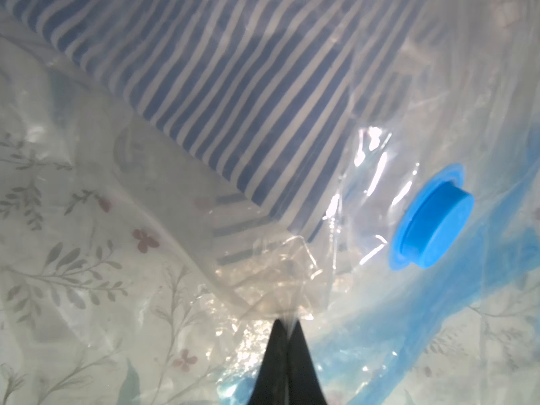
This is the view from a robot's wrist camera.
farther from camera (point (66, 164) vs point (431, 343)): point (431, 343)
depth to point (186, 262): 15.4 cm
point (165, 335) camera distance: 15.2 cm
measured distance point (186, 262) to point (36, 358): 9.5 cm
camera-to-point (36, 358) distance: 14.2 cm
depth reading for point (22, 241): 14.2 cm
